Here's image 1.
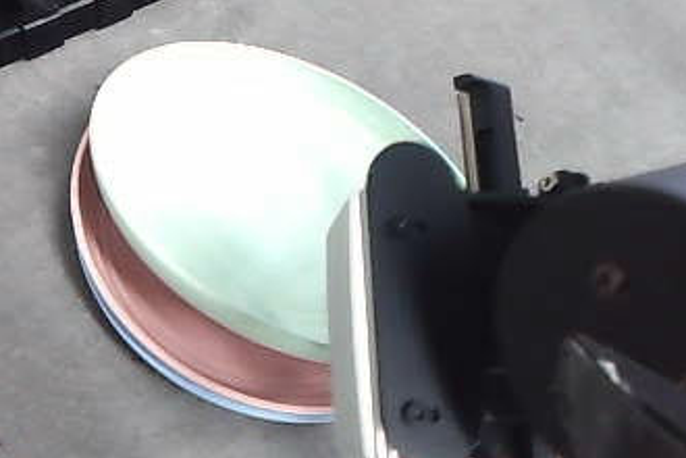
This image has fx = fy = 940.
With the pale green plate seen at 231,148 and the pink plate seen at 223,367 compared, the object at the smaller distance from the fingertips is the pink plate.
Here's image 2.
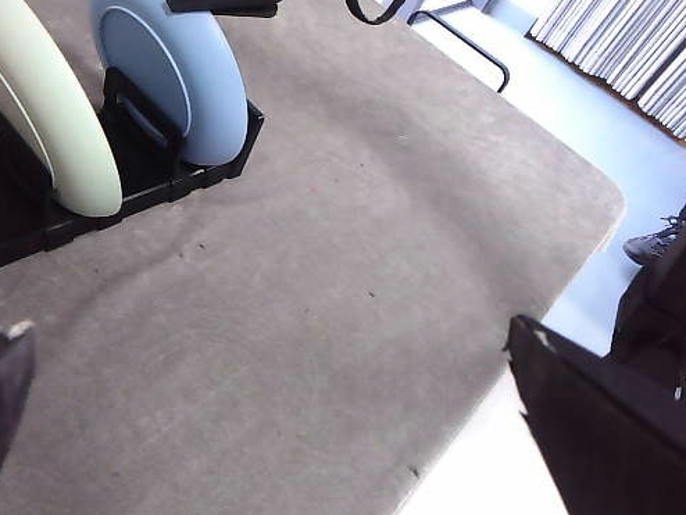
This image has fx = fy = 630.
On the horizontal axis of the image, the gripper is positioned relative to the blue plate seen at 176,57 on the right.
